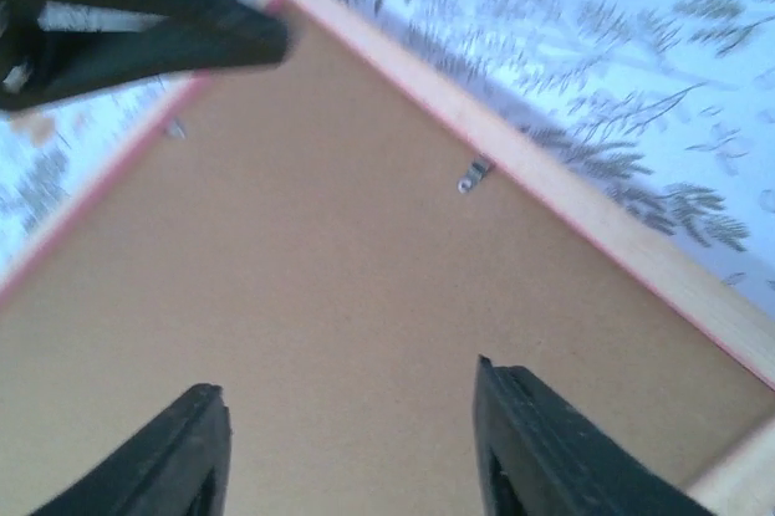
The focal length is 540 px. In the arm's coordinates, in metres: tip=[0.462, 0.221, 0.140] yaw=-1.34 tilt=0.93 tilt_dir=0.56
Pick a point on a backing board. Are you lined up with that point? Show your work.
Backing board: pixel (309, 230)
Spot straight below the gripper: (488, 437)
Offset right in the picture ≈ -0.076 m
Offset up in the picture ≈ 0.096 m
Picture right, in the arm's axes = (cos(yaw), sin(yaw)) = (cos(-1.34), sin(-1.34)) = (0.229, -0.973)
Picture up, in the arm's axes = (-sin(yaw), cos(yaw)) = (0.973, 0.229)
Move = offset right * picture right + offset up * picture up = -0.076 * (0.229, -0.973) + 0.096 * (0.973, 0.229) = (0.076, 0.096) m
New position = tip + move = (0.462, 0.221) + (0.076, 0.096) = (0.538, 0.317) m
Length of the move = sqrt(0.076^2 + 0.096^2) = 0.122 m
Lined up (within 0.02 m)? 0.122 >= 0.02, so no
